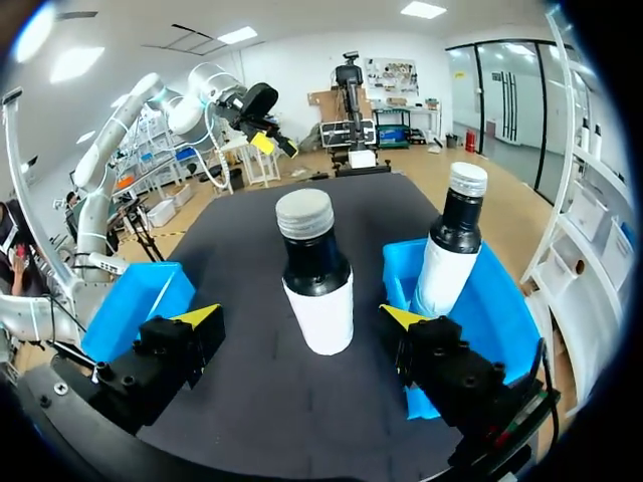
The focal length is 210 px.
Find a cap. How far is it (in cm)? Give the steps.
Position in the image: (304, 211)
Edges: (278, 219), (332, 208)
Size in the image = √((332 − 278)² + (219 − 208)²) = 55 px
Real size ≈ 3.7 cm
Distance from the camera = focal length × real size ÷ size in the image = 210 × 3.7 ÷ 55 = 14.1 cm
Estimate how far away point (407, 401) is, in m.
0.166
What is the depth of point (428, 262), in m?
0.213
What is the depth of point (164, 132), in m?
3.450
